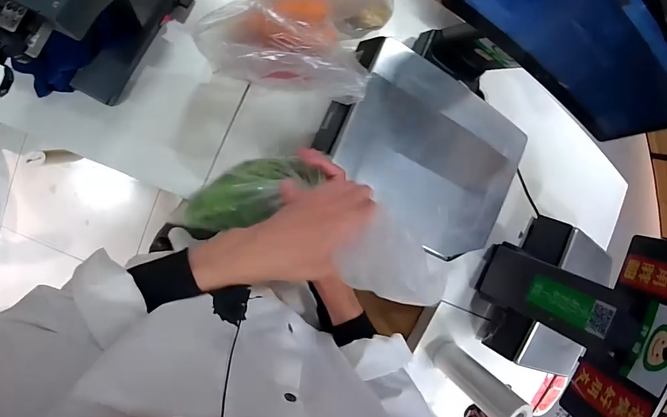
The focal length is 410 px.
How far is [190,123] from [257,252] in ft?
1.358

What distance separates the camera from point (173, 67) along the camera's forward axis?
2.199ft

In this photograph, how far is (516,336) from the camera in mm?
888

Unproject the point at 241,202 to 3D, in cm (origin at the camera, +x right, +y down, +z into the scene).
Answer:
(-11.0, -0.8, 48.4)

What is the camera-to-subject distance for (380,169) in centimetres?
66.6

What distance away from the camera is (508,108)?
91.7 centimetres

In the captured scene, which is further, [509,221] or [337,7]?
[509,221]

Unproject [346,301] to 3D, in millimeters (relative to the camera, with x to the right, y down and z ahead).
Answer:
(16, 111, 481)

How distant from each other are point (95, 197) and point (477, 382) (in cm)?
135.7

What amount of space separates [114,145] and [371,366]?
1.863 feet

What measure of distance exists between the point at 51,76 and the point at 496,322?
1107mm

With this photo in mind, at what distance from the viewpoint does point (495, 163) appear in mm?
746

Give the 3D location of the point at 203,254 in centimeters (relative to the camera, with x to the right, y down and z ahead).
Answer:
(-12.4, 4.4, 37.6)

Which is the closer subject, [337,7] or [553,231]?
[337,7]

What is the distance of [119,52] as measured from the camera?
57.4 centimetres

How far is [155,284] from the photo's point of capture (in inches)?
14.10

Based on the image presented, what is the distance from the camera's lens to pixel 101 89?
1.928ft

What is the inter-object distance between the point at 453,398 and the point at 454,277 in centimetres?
39.6

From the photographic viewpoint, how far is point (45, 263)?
1.238 metres

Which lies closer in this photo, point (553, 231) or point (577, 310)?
point (577, 310)

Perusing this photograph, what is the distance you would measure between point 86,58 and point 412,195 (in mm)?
598
